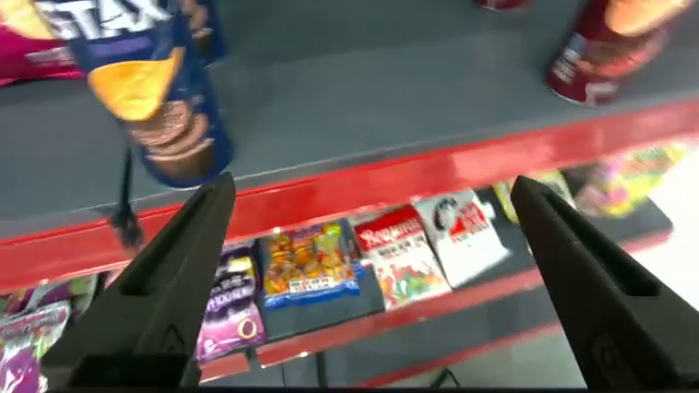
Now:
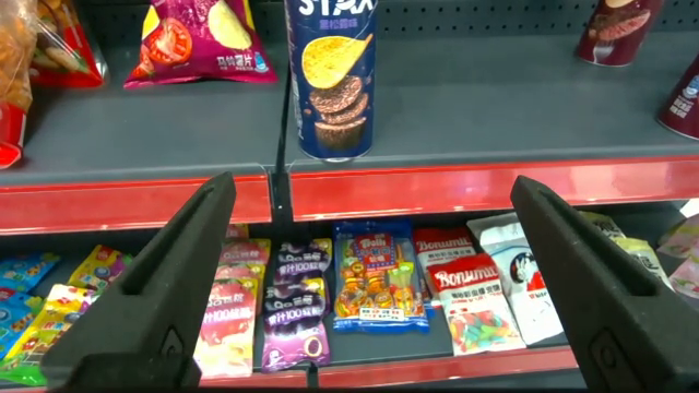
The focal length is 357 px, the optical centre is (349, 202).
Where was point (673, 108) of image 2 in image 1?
[555, 70]
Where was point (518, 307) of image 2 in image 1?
[442, 253]
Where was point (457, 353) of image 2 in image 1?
[388, 307]
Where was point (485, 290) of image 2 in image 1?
[410, 243]
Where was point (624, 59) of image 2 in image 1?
[520, 2]
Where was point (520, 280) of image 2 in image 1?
[442, 226]
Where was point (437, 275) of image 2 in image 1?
[363, 235]
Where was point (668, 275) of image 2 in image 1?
[575, 198]
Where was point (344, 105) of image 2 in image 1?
[173, 134]
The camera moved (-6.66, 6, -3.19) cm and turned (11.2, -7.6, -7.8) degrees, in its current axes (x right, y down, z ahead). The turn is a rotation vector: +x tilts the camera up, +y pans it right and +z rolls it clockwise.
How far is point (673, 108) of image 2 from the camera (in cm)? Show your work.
Match in image 1: (555, 70)
Lens distortion: small
With the camera's turn undone = (555, 70) rotated by (-11.2, 7.6, 7.8) degrees = (625, 169)
Parallax in y = 169 − 108 = 61 px
Pixels from centre = 169 − 202 = -33 px
Depth = (focal length × move down − pixels from centre × move ahead) ÷ parallax = (357 × 6 − (-33) × (-3.19)) ÷ 61 = (2142 − 105.27) ÷ 61 = 2036.73 ÷ 61 = 33.4 cm
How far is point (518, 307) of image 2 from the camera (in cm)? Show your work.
Match in image 1: (442, 253)
Lens distortion: small
With the camera's turn undone = (442, 253) rotated by (-11.2, 7.6, 7.8) degrees = (488, 348)
Parallax in y = 348 − 307 = 41 px
Pixels from centre = 348 − 202 = 146 px
Depth = (focal length × move down − pixels from centre × move ahead) ÷ parallax = (357 × 6 − 146 × (-3.19)) ÷ 41 = (2142 − (-465.74)) ÷ 41 = 2607.74 ÷ 41 = 63.6 cm
